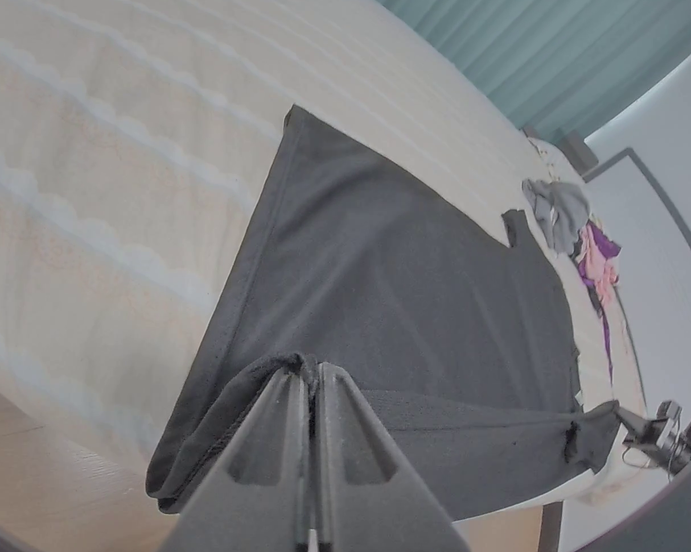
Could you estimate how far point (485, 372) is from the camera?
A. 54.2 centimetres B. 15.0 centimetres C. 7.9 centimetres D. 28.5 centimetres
D
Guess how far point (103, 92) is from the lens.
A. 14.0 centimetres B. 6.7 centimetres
A
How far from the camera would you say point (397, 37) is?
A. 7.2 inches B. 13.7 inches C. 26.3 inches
C
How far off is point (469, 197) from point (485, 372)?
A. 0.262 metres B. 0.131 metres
A
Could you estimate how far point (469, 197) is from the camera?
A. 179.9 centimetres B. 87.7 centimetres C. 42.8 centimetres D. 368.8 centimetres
C
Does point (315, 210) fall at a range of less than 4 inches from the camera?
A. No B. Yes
A
